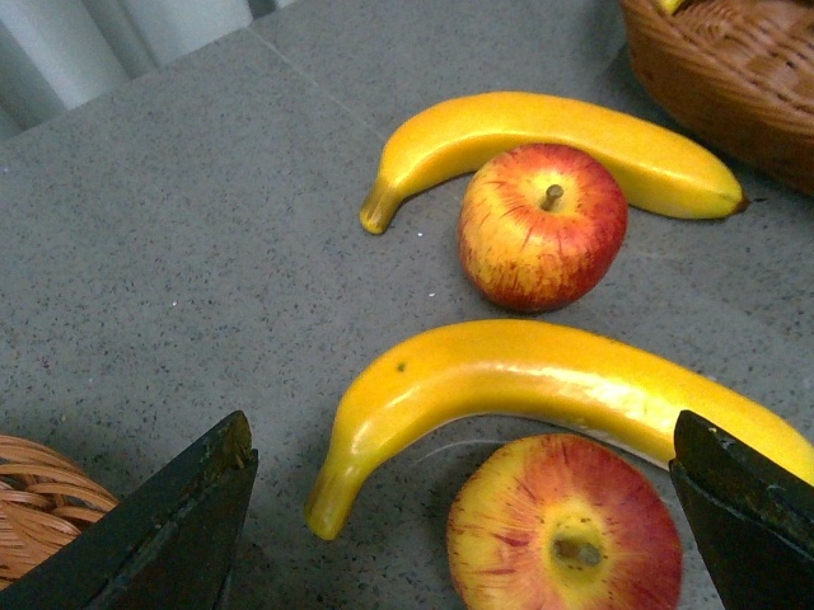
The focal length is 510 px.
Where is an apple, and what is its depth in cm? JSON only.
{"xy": [543, 210], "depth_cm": 20.7}
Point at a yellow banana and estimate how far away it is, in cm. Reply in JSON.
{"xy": [578, 380], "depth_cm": 19.2}
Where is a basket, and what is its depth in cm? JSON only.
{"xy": [725, 64], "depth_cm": 24.0}
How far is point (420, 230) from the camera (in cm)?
28.1
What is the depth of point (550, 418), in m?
0.20
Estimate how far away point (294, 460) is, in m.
0.22
